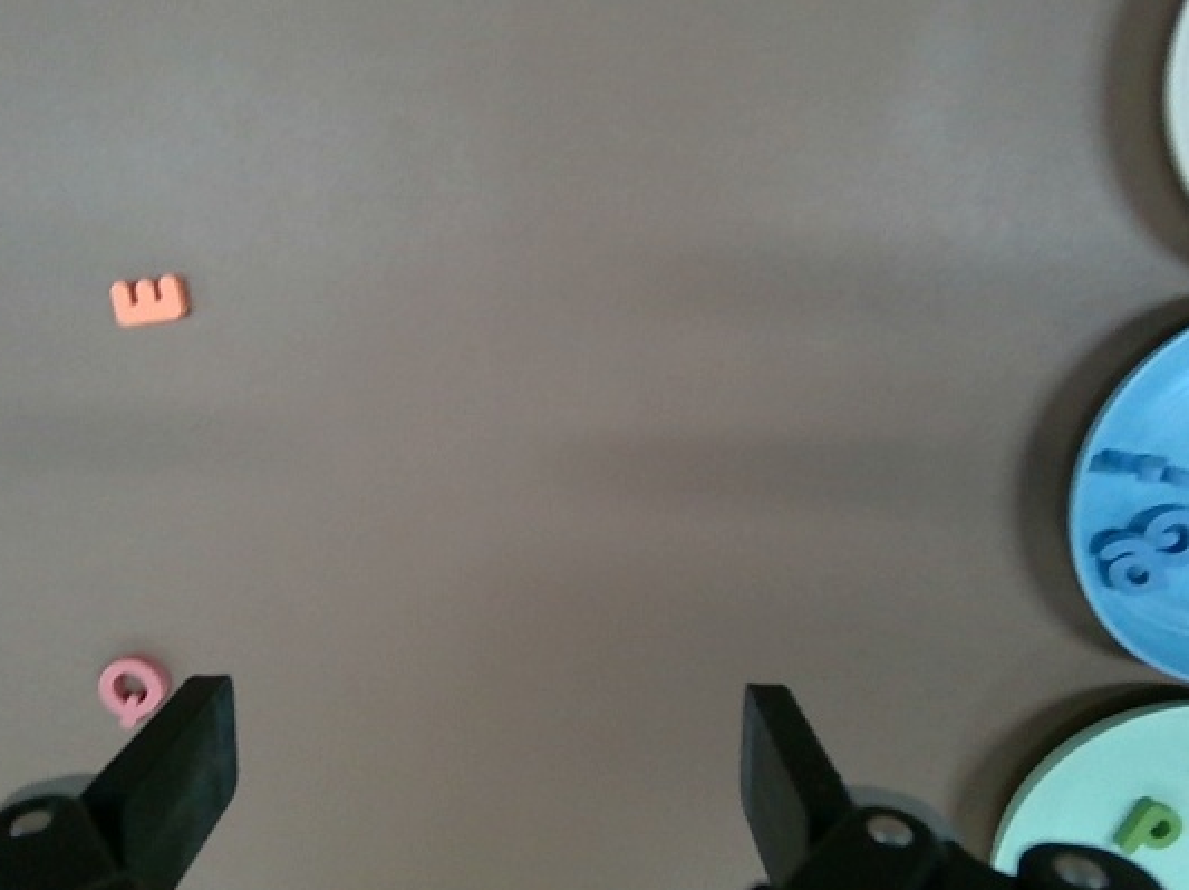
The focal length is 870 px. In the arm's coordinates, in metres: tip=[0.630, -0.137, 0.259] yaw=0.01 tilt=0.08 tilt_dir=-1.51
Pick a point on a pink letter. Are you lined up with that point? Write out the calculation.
Pink letter: at (137, 690)
Where the gripper would land: (521, 431)
Gap right in the picture ≈ -0.206 m
Gap up in the picture ≈ -0.137 m
Picture right, in the arm's axes = (cos(yaw), sin(yaw)) = (cos(0.01), sin(0.01)) = (1.000, 0.010)
Picture up, in the arm's axes = (-sin(yaw), cos(yaw)) = (-0.010, 1.000)
Move = gap right × picture right + gap up × picture up = -0.206 × (1.000, 0.010) + (-0.137) × (-0.010, 1.000) = (-0.205, -0.139) m
Goal = tip + move = (0.630, -0.137) + (-0.205, -0.139) = (0.425, -0.276) m
Distance to move = √((-0.205)² + (-0.139)²) = 0.248 m
Lined up (within 0.02 m)? 0.248 ≥ 0.02, so no
